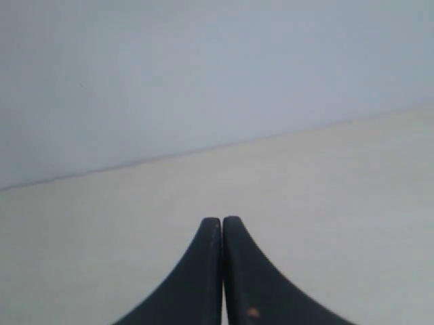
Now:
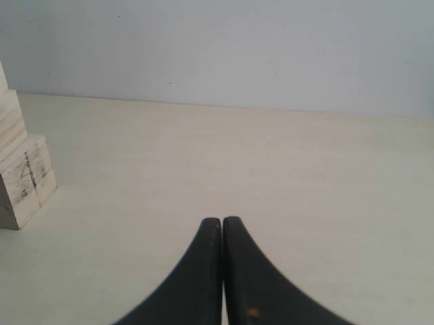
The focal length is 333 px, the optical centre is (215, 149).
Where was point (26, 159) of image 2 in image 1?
out of view
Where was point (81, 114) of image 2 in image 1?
[90, 217]
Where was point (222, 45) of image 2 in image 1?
[226, 91]
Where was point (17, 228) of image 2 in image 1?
out of view
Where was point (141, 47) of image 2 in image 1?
[128, 119]
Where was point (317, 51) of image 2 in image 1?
[356, 63]
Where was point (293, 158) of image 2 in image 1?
[356, 238]
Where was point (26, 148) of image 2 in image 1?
out of view
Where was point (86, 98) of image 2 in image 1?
[90, 182]
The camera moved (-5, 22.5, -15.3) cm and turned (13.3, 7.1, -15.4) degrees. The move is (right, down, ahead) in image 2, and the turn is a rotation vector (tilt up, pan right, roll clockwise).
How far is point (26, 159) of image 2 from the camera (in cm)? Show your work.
Same point in image 1: out of view, so can't triangulate
Estimated depth ≈ 36.5 cm
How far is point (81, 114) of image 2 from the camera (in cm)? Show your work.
Same point in image 1: (90, 217)
Lens distortion: small
Without the rotation = (90, 217) rotated by (-13.3, -7.1, 15.4) degrees = (3, 261)
Disparity in y = 261 − 114 = 147 px
Pixels from centre = 261 − 149 = 112 px
Depth = (focal length × move down − pixels from centre × move ahead) ÷ disparity = (333 × 22.5 − 112 × (-15.3)) ÷ 147 = (7492.5 − (-1713.6)) ÷ 147 = 9206.1 ÷ 147 = 62.6 cm
